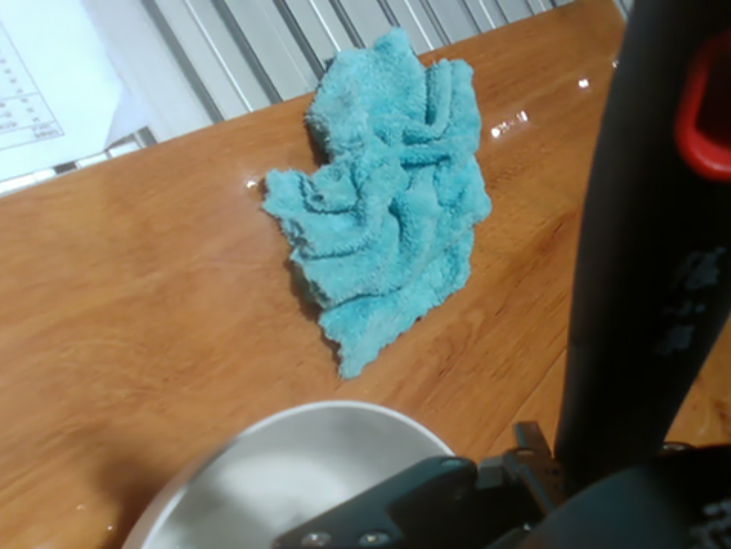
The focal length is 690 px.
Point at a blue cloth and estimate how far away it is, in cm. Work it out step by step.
Pixel: (380, 213)
Edge pixels: (333, 63), (442, 301)
Span in the image = √((442 − 333)² + (301 − 63)²) = 262 px
Actual span ≈ 17.1 cm
Distance from the camera = focal length × actual span / span in the image = 690 × 17.1 / 262 = 45.0 cm
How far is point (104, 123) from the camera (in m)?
0.357
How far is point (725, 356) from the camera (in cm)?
70.4
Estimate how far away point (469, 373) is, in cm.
47.1
